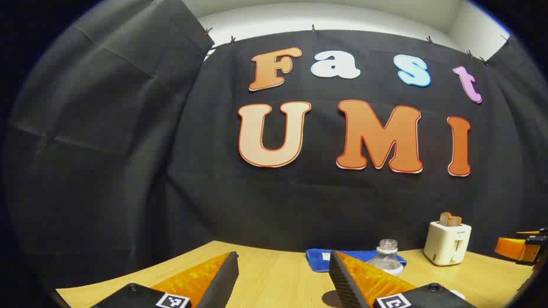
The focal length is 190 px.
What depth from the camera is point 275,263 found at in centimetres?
55.6

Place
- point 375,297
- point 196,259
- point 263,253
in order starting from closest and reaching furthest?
point 375,297
point 196,259
point 263,253

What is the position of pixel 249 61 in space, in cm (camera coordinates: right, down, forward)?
(-13.7, -56.0, 89.6)

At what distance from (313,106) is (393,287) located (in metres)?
0.759

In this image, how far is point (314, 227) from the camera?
0.658m

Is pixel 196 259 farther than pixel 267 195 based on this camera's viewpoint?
No

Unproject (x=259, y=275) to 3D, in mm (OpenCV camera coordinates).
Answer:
(-50, 403, 448)

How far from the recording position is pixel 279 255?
24.79 inches

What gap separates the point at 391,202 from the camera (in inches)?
23.32

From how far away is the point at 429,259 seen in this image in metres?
0.414

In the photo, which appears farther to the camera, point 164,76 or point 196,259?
point 164,76

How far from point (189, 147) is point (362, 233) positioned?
0.852 meters

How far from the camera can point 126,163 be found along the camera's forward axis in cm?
59.6

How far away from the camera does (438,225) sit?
432 mm

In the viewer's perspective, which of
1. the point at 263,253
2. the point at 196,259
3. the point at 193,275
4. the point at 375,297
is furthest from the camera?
the point at 263,253

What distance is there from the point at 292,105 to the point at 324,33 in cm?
57.1

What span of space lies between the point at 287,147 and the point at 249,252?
19.70 inches

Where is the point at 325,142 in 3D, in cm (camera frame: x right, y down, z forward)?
(19.6, -5.3, 70.3)

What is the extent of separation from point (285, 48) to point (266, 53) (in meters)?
0.098

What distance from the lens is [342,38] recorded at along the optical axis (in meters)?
0.792

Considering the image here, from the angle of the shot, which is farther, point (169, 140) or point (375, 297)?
point (169, 140)

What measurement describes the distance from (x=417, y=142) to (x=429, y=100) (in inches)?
10.93

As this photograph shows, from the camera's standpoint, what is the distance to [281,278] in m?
0.436
